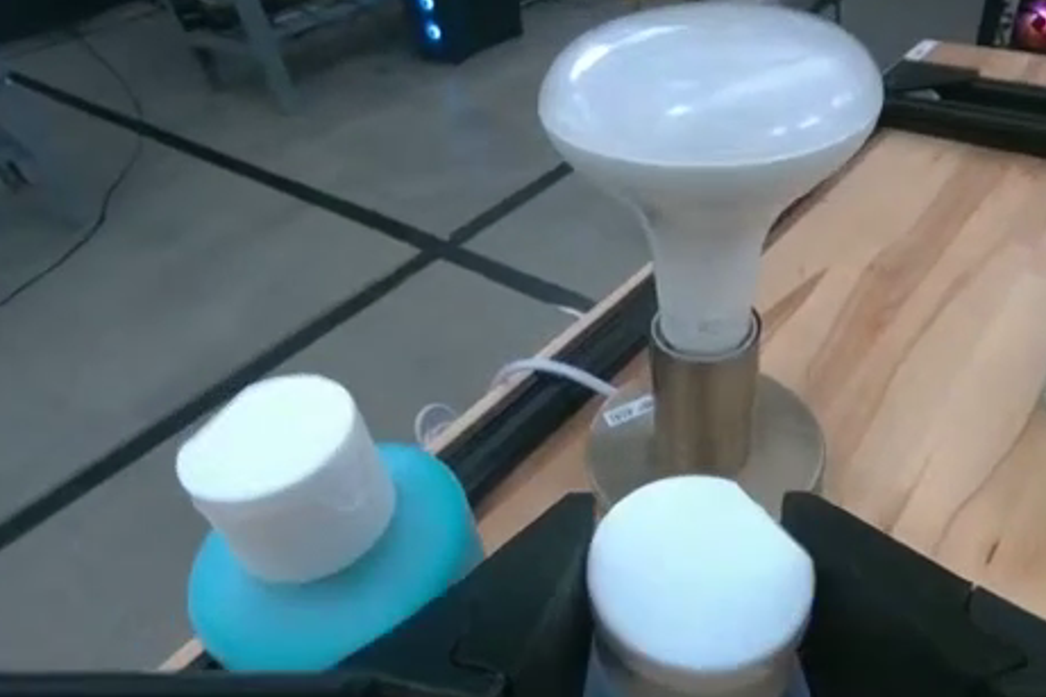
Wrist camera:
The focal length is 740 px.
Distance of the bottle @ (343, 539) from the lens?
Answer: 11.7 cm.
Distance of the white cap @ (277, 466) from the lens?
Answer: 10.8 cm.
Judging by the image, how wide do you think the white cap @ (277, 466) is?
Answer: 2.7 cm.
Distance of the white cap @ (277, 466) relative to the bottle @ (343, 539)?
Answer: 1.6 cm.
